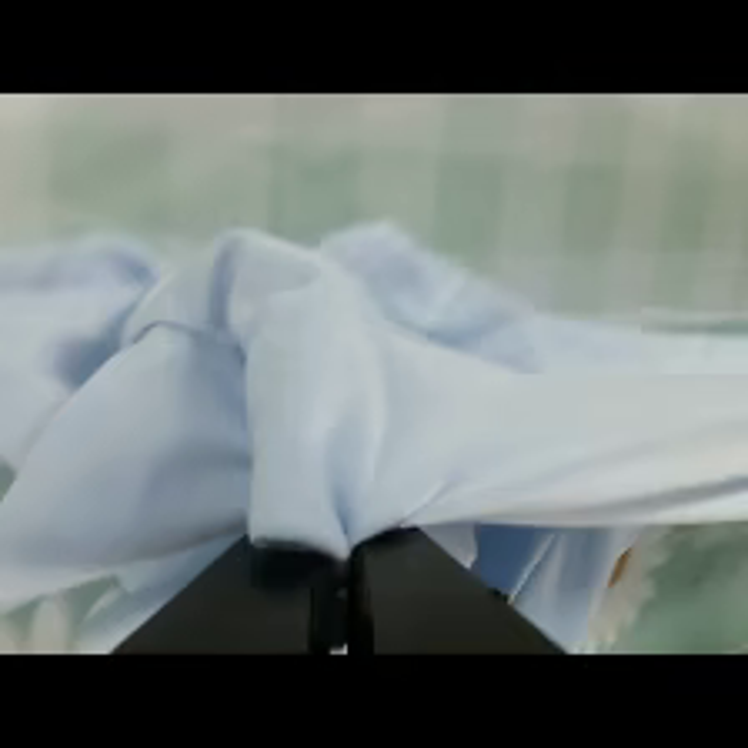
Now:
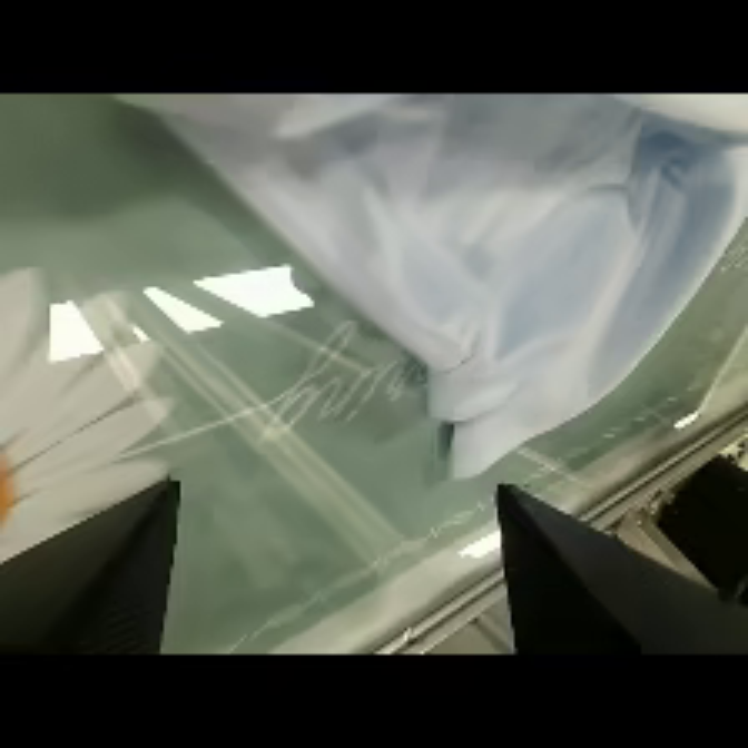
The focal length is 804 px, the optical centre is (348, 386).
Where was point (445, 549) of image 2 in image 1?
out of view
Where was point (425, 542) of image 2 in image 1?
out of view
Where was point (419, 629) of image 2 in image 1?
out of view
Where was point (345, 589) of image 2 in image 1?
out of view
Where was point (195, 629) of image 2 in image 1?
out of view
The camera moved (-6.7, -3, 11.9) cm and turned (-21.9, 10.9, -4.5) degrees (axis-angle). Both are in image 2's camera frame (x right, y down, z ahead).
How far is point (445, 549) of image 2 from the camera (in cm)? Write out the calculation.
Match in image 1: out of view, so can't triangulate
Depth by eye ≈ 39.7 cm
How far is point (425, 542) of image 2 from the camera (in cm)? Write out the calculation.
Match in image 1: out of view, so can't triangulate
Depth by eye ≈ 37.6 cm
